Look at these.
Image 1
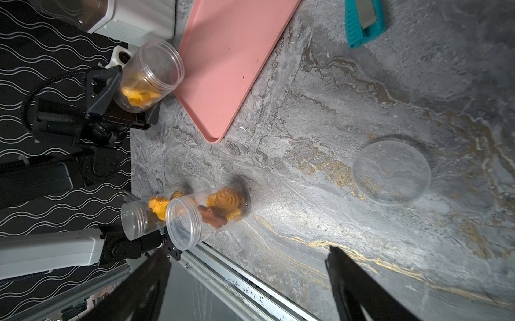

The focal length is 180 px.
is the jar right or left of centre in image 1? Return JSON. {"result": "left"}
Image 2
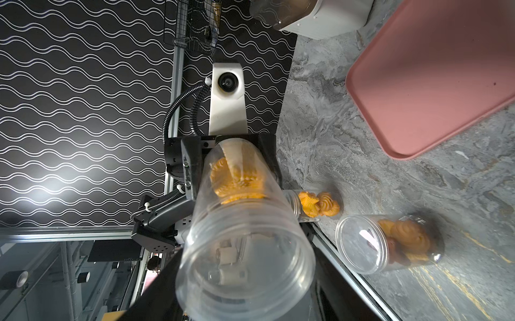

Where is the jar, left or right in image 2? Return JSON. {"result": "right"}
